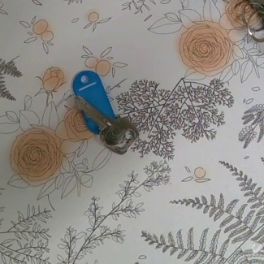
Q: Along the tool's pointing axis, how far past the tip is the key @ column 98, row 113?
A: 126 millimetres.
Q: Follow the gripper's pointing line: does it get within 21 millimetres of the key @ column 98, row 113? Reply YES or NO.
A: NO.
